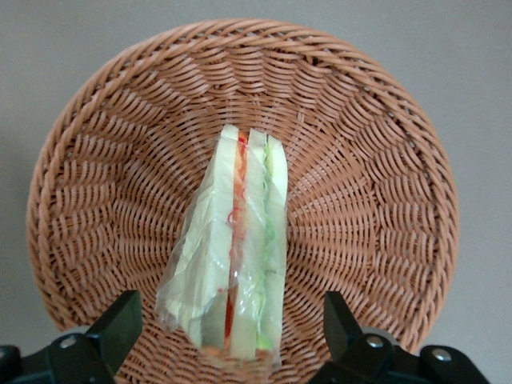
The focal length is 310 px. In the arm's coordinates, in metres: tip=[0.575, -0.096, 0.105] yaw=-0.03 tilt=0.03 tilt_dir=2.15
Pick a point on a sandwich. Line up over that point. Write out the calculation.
Sandwich: pixel (236, 248)
Spot straight below the gripper: (235, 295)
Offset right in the image ≈ 0.001 m
Offset up in the image ≈ 0.025 m
Image right, in the arm's axes = (cos(yaw), sin(yaw)) = (cos(-0.03), sin(-0.03)) = (1.000, -0.030)
Image up, in the arm's axes = (-sin(yaw), cos(yaw)) = (0.030, 1.000)
Move = offset right × image right + offset up × image up = 0.001 × (1.000, -0.030) + 0.025 × (0.030, 1.000) = (0.002, 0.025) m
New position = tip + move = (0.575, -0.096) + (0.002, 0.025) = (0.577, -0.071) m
Length of the move = √(0.002² + 0.025²) = 0.025 m
Lined up before the move (within 0.02 m)? 0.025 ≥ 0.02, so no
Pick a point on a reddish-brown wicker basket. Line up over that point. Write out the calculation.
Reddish-brown wicker basket: pixel (376, 160)
Spot straight below the gripper: (235, 295)
Offset right in the image ≈ 0.100 m
Offset up in the image ≈ 0.068 m
Image right, in the arm's axes = (cos(yaw), sin(yaw)) = (cos(-0.03), sin(-0.03)) = (1.000, -0.030)
Image up, in the arm's axes = (-sin(yaw), cos(yaw)) = (0.030, 1.000)
Move = offset right × image right + offset up × image up = 0.100 × (1.000, -0.030) + 0.068 × (0.030, 1.000) = (0.102, 0.065) m
New position = tip + move = (0.575, -0.096) + (0.102, 0.065) = (0.677, -0.031) m
Length of the move = √(0.102² + 0.065²) = 0.121 m
Lined up before the move (within 0.02 m)? 0.121 ≥ 0.02, so no
